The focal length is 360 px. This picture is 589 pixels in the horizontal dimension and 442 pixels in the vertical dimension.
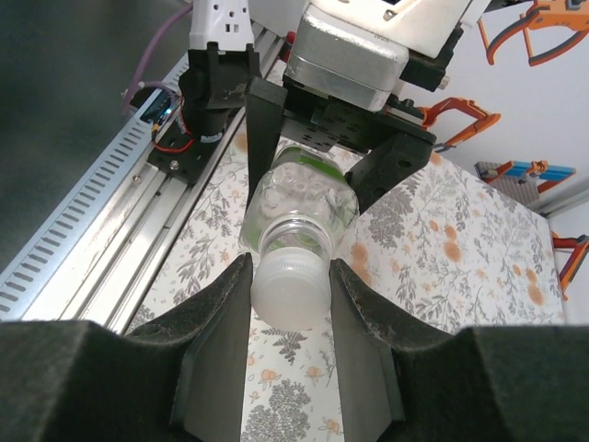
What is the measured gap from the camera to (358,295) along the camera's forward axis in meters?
0.102

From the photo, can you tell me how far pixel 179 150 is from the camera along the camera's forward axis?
0.491m

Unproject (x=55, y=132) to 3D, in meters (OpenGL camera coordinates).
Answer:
(-0.301, 0.109, -0.448)

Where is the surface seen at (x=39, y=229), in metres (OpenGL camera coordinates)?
(-0.280, -0.011, -0.390)

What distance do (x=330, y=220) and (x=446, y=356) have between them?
0.453ft

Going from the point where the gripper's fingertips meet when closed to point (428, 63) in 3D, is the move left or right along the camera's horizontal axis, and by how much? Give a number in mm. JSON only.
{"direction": "right", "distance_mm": 51}

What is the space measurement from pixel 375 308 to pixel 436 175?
0.702m

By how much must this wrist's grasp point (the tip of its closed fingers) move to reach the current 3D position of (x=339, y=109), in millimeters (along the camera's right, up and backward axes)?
(25, 78, -44)

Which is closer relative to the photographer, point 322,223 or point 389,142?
point 322,223

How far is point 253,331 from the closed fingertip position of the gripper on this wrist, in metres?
0.313

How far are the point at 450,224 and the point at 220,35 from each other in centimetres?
51.4

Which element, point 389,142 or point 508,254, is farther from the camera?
point 508,254

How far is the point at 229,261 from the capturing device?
0.465 m

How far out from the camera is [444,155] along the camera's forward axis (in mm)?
853

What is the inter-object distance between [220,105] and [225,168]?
0.357 feet

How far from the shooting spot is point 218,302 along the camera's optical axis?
9.5 centimetres

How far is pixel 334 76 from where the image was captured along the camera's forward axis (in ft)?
0.450

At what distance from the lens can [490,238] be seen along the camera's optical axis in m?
0.711

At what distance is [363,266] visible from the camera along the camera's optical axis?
0.550m

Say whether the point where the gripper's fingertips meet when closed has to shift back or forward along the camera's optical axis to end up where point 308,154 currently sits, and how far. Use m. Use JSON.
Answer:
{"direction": "forward", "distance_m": 0.055}

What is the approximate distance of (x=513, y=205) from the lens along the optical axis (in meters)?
0.801

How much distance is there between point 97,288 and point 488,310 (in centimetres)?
59.6

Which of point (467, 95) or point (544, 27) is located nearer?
point (544, 27)

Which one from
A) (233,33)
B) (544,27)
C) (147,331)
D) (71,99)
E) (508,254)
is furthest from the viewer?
(508,254)

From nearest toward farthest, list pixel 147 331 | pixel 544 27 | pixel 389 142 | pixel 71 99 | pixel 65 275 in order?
pixel 147 331, pixel 389 142, pixel 65 275, pixel 71 99, pixel 544 27

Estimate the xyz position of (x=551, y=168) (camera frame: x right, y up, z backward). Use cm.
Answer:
(57.0, 11.5, -80.1)

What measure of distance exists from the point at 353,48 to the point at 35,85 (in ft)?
1.661
